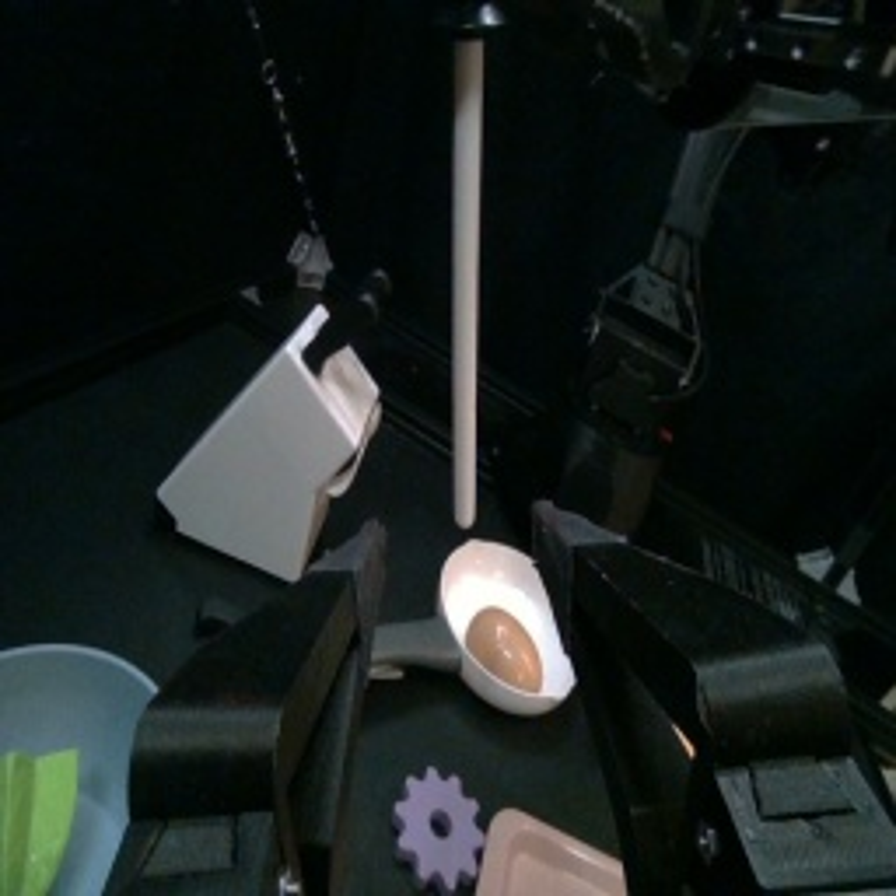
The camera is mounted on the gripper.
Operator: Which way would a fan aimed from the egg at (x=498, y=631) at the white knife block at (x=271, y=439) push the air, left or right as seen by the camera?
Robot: left
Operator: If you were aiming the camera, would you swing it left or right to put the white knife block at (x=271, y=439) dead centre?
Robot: left
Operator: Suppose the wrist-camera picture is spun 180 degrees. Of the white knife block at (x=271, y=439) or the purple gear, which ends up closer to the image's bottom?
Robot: the white knife block
